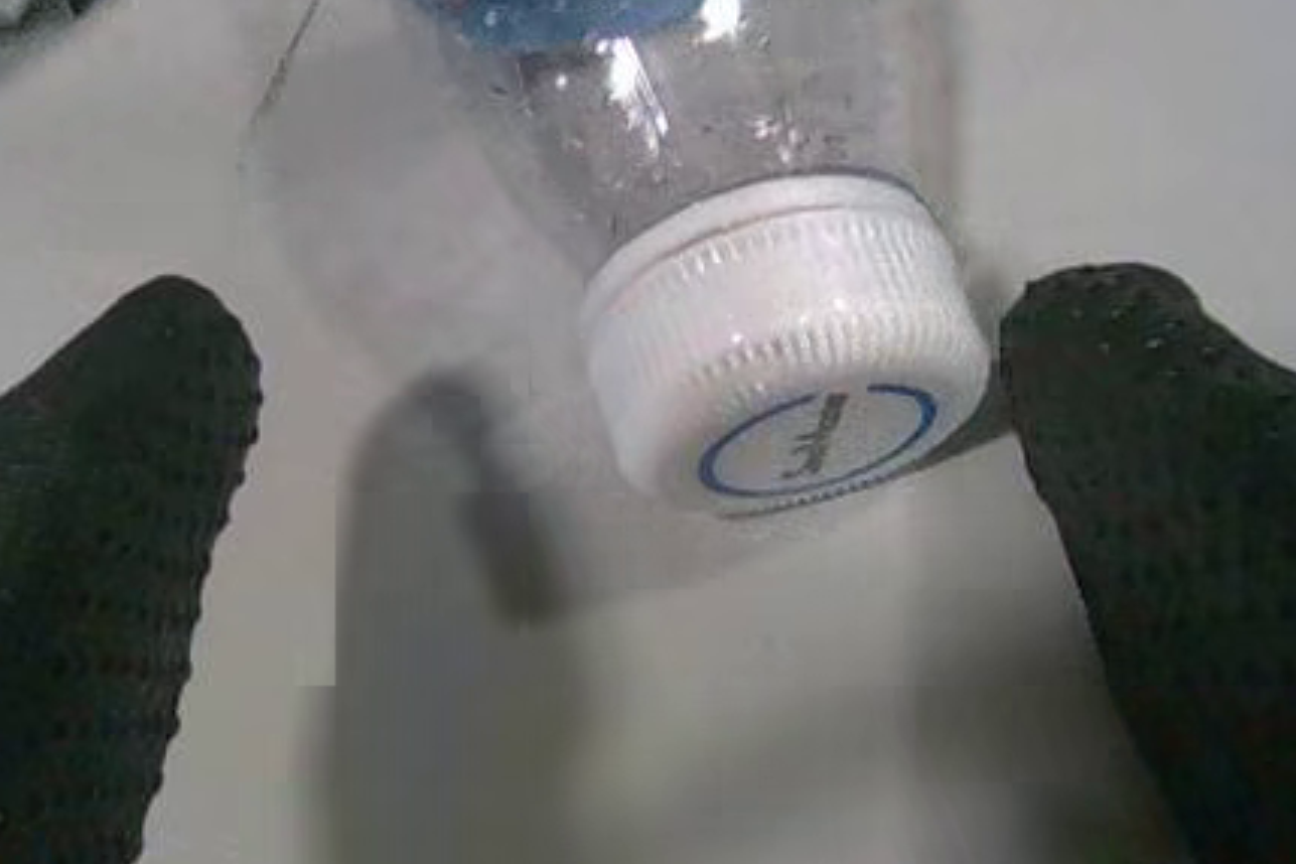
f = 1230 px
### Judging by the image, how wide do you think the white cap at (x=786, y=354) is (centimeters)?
2.8 cm

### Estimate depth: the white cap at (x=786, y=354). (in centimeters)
8.6 cm

